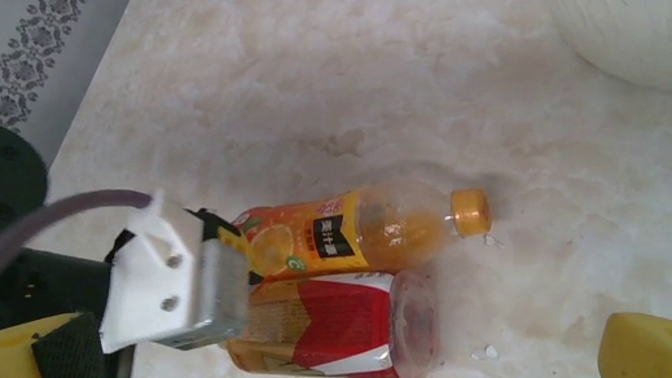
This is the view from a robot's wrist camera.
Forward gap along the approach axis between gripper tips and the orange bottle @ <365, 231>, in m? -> 0.216 m forward.
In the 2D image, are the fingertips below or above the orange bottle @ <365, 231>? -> The fingertips appear below the orange bottle @ <365, 231> in the 2D image.
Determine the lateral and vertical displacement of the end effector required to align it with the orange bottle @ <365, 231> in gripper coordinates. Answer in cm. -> It's 1.3 cm right and 12.8 cm down.
